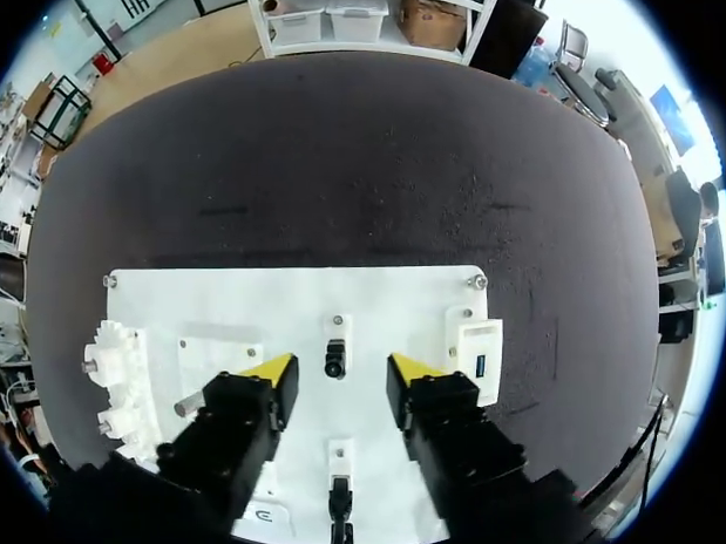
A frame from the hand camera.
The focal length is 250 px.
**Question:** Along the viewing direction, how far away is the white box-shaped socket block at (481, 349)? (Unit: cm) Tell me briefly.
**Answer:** 12.0 cm or so.

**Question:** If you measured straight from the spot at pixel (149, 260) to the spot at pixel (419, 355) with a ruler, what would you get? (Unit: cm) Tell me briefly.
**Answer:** I get 20.6 cm.

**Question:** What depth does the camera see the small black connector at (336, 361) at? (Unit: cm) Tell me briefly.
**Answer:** Maybe 9.1 cm.

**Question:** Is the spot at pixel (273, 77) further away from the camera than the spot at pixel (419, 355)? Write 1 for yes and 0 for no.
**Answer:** 1

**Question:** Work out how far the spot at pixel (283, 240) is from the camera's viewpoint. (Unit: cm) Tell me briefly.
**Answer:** The spot at pixel (283, 240) sits about 14.9 cm away.

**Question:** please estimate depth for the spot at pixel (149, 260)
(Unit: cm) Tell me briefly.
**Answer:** Close to 14.0 cm.

